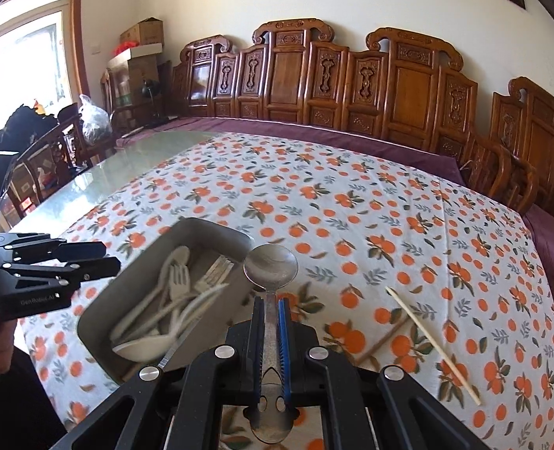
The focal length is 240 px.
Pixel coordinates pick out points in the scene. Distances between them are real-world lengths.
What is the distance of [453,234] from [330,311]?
292 millimetres

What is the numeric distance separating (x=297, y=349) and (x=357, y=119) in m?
1.289

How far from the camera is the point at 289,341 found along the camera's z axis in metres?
0.083

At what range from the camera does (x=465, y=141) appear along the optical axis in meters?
0.878

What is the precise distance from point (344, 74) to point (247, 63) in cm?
63.5

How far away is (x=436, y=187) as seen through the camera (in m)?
0.489

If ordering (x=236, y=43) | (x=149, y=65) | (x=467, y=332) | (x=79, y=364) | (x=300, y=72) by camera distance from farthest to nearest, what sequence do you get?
(x=149, y=65) → (x=236, y=43) → (x=300, y=72) → (x=467, y=332) → (x=79, y=364)

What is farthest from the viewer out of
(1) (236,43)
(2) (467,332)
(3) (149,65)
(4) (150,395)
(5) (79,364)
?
(3) (149,65)

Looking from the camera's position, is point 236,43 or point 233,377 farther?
point 236,43

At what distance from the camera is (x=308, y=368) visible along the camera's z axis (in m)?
0.072

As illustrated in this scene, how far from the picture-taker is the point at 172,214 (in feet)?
1.344

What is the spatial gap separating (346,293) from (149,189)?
466 millimetres

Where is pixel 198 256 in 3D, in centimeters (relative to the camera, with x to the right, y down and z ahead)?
(-10.8, 4.2, 31.9)

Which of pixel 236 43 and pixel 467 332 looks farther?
pixel 236 43

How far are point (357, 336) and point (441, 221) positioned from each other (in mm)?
304

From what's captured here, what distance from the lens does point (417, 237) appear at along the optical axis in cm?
34.8

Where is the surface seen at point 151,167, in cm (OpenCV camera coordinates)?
(-34.9, -16.6, 60.1)

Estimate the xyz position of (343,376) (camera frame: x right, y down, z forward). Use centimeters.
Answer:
(2.2, 4.7, 6.3)

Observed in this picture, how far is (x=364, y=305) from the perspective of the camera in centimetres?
25.6

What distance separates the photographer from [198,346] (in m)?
0.195

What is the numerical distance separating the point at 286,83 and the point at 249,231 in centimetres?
123.0

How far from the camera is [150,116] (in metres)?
1.582

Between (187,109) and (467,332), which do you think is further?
(187,109)
